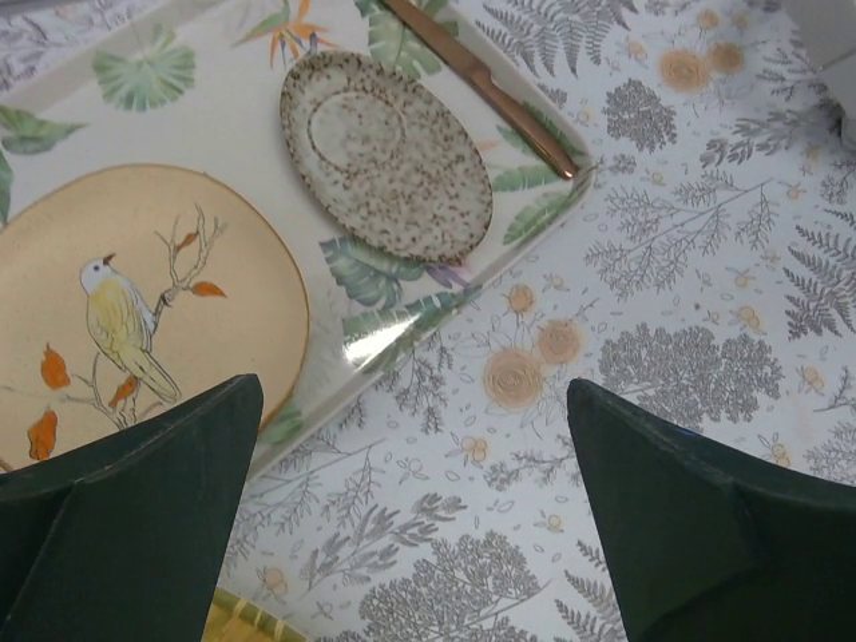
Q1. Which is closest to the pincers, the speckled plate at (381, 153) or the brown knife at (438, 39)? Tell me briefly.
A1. The speckled plate.

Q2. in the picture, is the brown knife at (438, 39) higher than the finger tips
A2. Yes.

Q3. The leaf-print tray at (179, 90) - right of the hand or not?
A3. no

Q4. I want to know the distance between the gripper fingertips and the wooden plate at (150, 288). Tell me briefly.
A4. Close to 0.246 m.

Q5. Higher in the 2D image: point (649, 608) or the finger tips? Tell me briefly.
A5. In the 2D image, the finger tips appear higher than point (649, 608).

